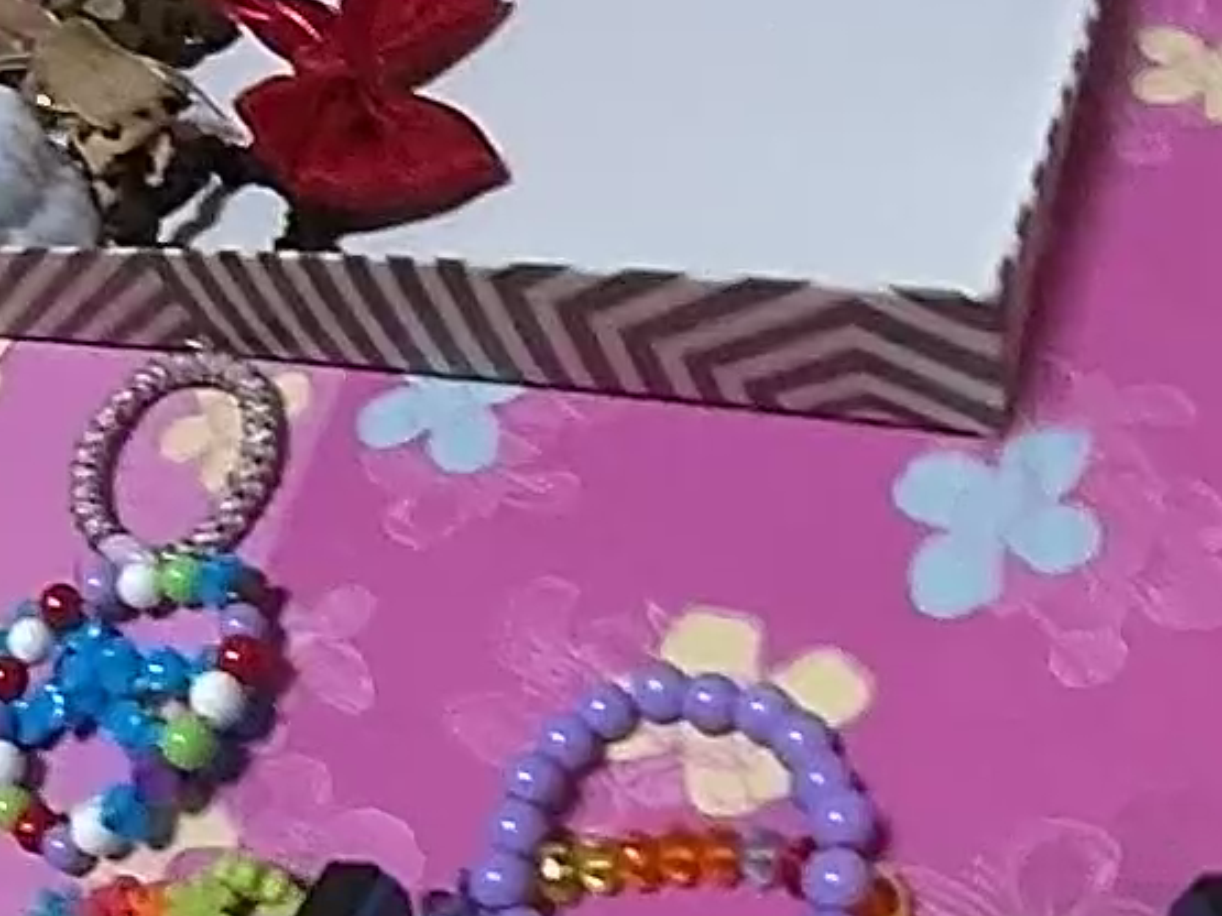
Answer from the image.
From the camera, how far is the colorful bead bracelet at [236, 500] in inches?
It's 10.3 inches away.
